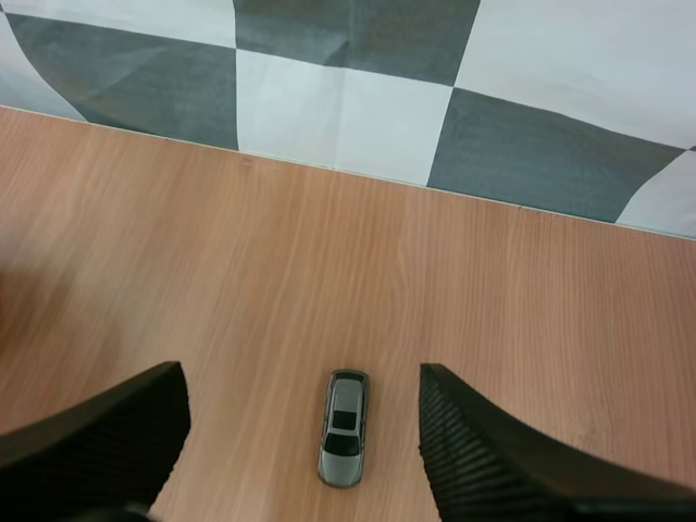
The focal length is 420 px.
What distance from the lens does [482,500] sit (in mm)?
73

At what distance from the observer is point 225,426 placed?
26.1 centimetres

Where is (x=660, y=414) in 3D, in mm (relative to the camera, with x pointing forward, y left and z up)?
(279, -207, -100)

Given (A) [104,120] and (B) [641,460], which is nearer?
(B) [641,460]

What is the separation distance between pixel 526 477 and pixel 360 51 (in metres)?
0.281

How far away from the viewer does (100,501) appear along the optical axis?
3.04 inches

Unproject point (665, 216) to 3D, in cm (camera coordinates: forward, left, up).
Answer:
(32.7, -24.7, 3.8)

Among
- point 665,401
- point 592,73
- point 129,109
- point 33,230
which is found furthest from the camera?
point 129,109

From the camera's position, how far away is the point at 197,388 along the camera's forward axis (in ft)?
0.883

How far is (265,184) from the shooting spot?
336 mm

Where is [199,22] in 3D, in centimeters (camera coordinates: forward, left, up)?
(28.4, 10.3, 16.6)

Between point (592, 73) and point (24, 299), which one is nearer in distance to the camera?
point (592, 73)

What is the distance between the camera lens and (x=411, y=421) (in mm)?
269

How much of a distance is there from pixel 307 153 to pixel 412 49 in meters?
0.114

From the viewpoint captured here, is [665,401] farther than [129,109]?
No

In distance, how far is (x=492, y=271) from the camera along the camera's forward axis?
0.316 meters

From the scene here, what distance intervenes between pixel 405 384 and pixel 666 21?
249 millimetres

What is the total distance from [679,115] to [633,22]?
0.071 metres

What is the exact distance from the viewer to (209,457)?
25.3 centimetres

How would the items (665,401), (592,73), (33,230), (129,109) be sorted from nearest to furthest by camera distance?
(592,73) → (665,401) → (33,230) → (129,109)

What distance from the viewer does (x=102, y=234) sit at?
309 mm

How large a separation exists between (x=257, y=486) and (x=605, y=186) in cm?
32.0

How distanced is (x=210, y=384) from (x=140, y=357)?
0.050 meters
